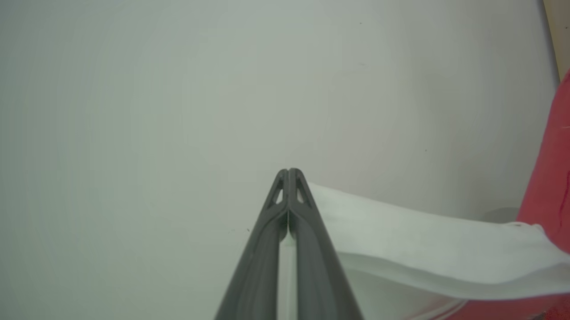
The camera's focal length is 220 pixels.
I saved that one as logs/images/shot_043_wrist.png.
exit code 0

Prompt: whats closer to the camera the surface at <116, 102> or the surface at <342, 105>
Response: The surface at <116, 102>.

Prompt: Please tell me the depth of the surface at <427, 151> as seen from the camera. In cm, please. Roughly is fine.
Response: 61 cm.

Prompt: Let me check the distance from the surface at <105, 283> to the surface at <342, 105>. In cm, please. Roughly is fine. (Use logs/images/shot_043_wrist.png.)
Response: 68 cm.

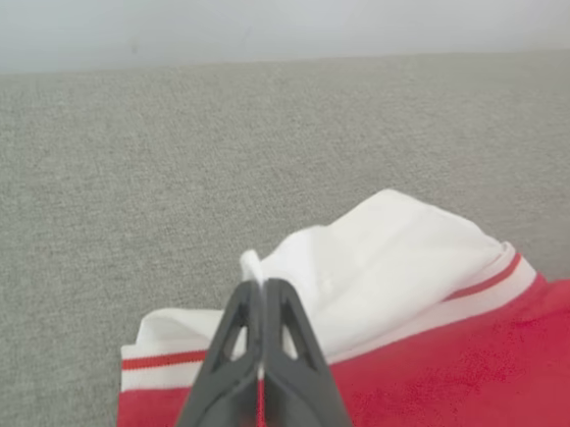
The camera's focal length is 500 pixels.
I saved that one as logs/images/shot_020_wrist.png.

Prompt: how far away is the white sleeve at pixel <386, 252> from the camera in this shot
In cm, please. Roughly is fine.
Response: 21 cm.

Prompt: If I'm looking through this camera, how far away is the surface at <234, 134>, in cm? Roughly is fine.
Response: 28 cm.

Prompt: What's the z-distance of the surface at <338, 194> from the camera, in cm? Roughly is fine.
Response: 26 cm.

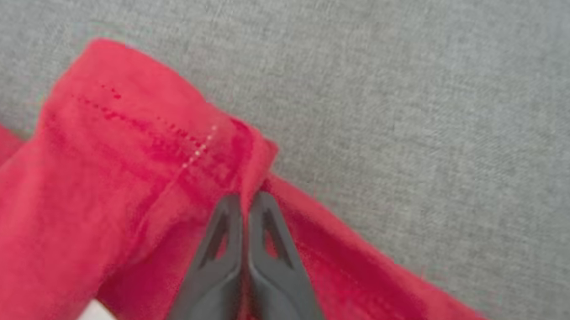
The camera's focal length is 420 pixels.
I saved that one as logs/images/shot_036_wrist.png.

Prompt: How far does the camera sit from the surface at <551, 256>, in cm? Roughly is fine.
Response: 12 cm.

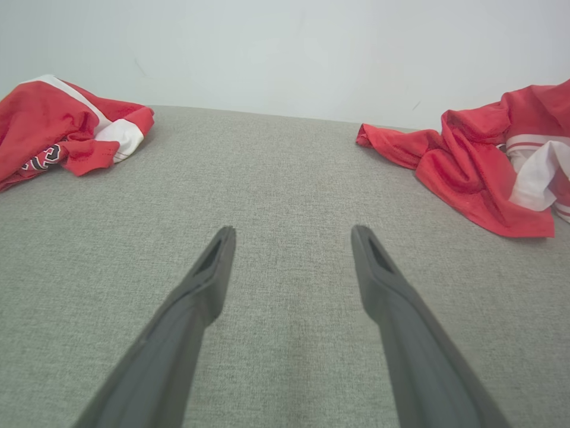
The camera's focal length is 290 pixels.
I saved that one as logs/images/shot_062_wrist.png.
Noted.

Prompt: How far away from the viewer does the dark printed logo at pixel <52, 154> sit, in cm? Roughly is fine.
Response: 27 cm.

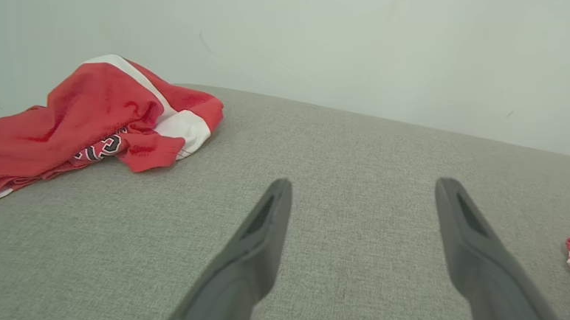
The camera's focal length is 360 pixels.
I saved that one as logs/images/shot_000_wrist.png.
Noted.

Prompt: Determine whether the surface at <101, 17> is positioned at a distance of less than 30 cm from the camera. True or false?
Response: False.

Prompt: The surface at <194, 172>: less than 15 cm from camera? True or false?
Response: False.

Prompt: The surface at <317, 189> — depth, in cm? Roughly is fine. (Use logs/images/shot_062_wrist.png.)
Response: 28 cm.

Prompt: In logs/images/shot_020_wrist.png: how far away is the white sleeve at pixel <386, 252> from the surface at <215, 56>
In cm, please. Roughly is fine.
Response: 36 cm.

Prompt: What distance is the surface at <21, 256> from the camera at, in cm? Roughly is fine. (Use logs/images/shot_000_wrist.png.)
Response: 27 cm.

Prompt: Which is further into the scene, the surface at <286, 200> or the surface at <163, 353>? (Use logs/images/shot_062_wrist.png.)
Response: The surface at <286, 200>.

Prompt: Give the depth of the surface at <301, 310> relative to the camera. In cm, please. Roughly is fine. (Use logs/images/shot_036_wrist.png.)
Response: 7 cm.

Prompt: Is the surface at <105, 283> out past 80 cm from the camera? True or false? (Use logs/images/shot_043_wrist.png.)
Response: False.

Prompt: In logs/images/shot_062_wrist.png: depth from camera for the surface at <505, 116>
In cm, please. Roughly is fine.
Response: 31 cm.

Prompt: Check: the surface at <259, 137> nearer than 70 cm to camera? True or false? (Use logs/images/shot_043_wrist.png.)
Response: True.

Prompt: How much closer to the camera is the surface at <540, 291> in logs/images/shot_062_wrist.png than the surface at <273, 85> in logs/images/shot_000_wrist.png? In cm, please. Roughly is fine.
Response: 51 cm.

